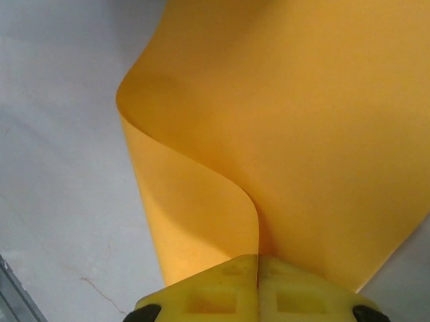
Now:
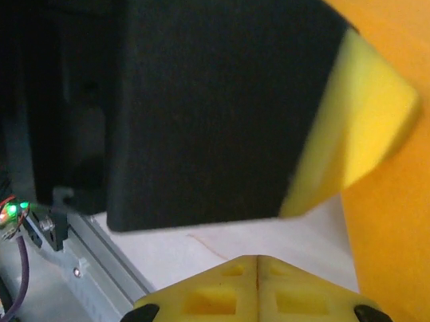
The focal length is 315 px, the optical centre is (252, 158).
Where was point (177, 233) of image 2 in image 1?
[75, 277]
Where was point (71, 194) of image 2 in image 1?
out of view
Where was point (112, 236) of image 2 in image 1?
[24, 283]
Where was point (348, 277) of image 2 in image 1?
hidden
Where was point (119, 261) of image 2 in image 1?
[29, 309]
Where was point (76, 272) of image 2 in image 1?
out of view
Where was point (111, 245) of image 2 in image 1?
[23, 293]
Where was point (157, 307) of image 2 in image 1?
on the gripper
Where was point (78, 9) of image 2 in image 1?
out of view
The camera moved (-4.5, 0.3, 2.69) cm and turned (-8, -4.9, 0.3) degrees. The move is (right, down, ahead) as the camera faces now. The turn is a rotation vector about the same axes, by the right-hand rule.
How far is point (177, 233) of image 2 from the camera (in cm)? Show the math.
Same point in image 1: (75, 277)
Lens distortion: small
Corrected for the turn = (75, 277) rotated by (8, 4.9, -0.3) degrees = (116, 226)
Disparity in x = 116 - 177 = -61 px
Pixels from centre = 116 - 252 = -136 px
Depth = (focal length * move right - pixels from centre * move ahead) / disparity = (315 * (-4.5) - (-136) * 2.69) / (-61) = (-1417.5 - (-365.84)) / (-61) = -1051.66 / (-61) = 17.2 cm
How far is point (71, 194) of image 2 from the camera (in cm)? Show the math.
Same point in image 1: out of view, so can't triangulate
Estimated depth ≈ 6.2 cm
